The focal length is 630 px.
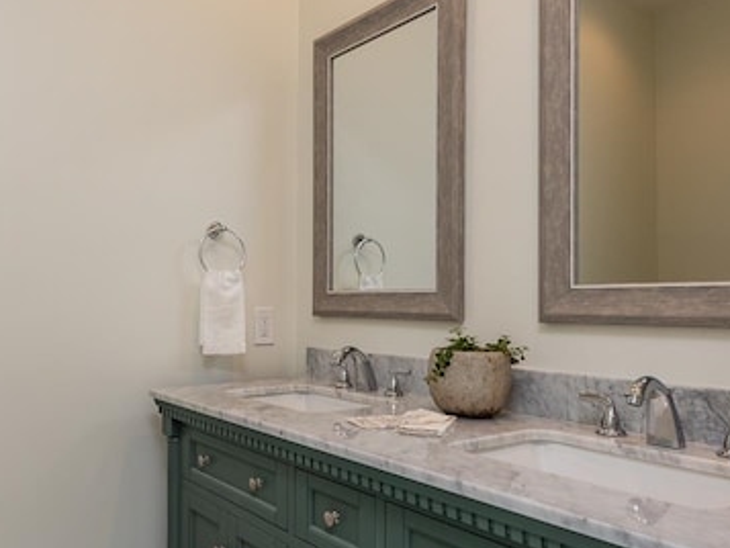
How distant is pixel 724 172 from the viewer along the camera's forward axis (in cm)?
125

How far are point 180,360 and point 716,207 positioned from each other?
1.38m

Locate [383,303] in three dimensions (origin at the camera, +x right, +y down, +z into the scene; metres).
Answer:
(0.04, 0.09, 1.80)

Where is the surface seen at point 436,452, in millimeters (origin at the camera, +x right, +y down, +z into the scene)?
(112, 292, 1031)

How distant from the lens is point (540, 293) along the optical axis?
1.44 meters

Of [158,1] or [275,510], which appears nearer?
[275,510]

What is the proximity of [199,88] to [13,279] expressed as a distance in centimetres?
80

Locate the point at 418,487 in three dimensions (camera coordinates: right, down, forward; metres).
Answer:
(0.08, 0.32, 0.95)

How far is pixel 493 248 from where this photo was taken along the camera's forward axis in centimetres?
154

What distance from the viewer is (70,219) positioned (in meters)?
1.65

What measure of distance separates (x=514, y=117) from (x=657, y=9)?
0.32m

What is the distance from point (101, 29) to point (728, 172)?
156 cm

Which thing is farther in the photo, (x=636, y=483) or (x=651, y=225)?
(x=651, y=225)

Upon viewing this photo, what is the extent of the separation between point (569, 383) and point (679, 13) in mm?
746

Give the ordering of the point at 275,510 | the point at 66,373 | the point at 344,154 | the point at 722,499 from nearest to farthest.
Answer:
the point at 722,499 → the point at 275,510 → the point at 66,373 → the point at 344,154

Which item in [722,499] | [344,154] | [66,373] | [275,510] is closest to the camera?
[722,499]

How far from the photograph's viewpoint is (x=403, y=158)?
179cm

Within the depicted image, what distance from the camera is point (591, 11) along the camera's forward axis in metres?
1.43

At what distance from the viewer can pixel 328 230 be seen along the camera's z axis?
2.01 m

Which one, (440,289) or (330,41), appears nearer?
(440,289)

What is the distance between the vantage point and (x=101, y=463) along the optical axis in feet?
5.48

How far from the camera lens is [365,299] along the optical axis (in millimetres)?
1862

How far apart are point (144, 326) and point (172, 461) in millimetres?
398
